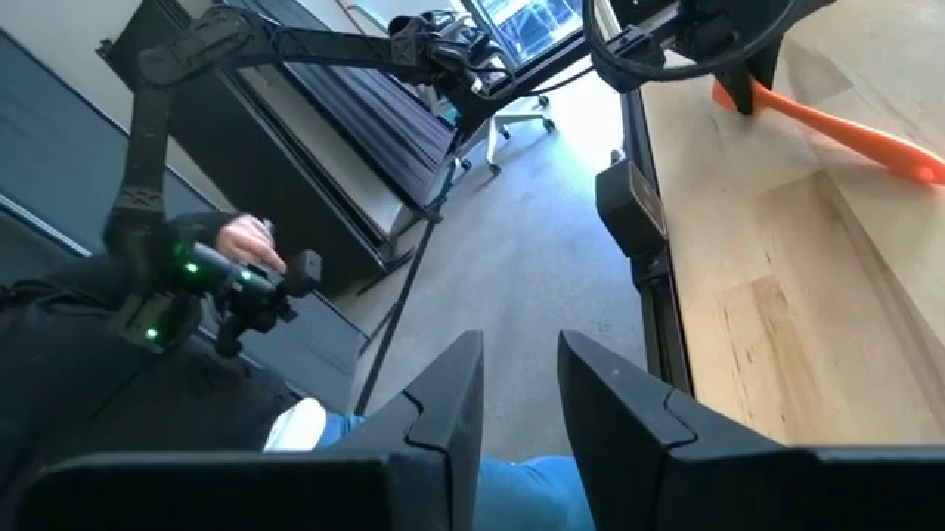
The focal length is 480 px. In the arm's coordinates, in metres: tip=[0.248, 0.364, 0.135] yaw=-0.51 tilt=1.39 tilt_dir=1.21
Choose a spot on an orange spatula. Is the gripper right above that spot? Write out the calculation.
Orange spatula: pixel (910, 161)
Going straight down, the gripper lands: below the image
Offset right in the image ≈ 0.151 m
Offset up in the image ≈ 0.146 m
Image right, in the arm's axes = (cos(yaw), sin(yaw)) = (cos(-0.51), sin(-0.51)) = (0.873, -0.488)
Image up, in the arm's axes = (-sin(yaw), cos(yaw)) = (0.488, 0.873)
Move = offset right × image right + offset up × image up = 0.151 × (0.873, -0.488) + 0.146 × (0.488, 0.873) = (0.203, 0.054) m
New position = tip + move = (0.248, 0.364) + (0.203, 0.054) = (0.451, 0.418) m
Distance to move = √(0.203² + 0.054²) = 0.210 m
Lined up (within 0.02 m)? 0.210 ≥ 0.02, so no
